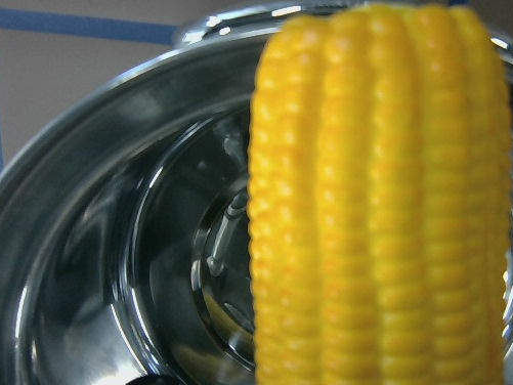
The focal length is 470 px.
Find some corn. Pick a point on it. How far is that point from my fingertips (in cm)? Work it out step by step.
Where the fingertips would meet: pixel (358, 351), depth ≈ 16.0 cm
Corn: pixel (379, 148), depth ≈ 8.8 cm
Ahead = object depth - fingertip depth = 8.8 - 16.0 = -7.2 cm
Right of the fingertips ≈ -0.1 cm
Down from the fingertips ≈ -6.4 cm
Distance = √(ahead² + right² + down²) = √((-7.2)² + (-0.1)² + (-6.4)²) = 9.6 cm
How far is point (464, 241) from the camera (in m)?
0.09
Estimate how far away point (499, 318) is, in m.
0.10
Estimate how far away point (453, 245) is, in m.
0.09
